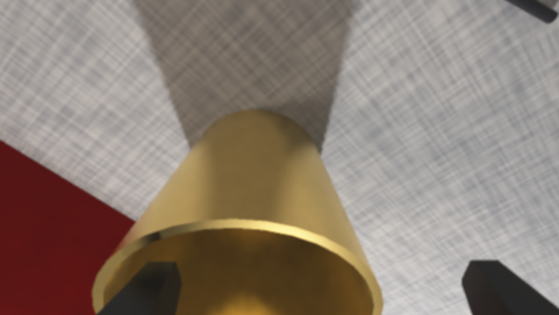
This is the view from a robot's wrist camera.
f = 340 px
1. From the camera, how far is the cup @ <253, 270> in cm?
16.9 centimeters
2. Find which of the spot at <26, 221> and the spot at <540, 157> lies farther from the camera.
The spot at <26, 221>
3. how far away is the spot at <547, 42> from the cup @ <253, 270>
(in cm)
16.7 centimeters
4. Of the spot at <537, 165> and the spot at <303, 150>, which sits deeper in the scene?
The spot at <537, 165>
5. Quick one: depth of the spot at <547, 42> in cm?
14.2 centimeters
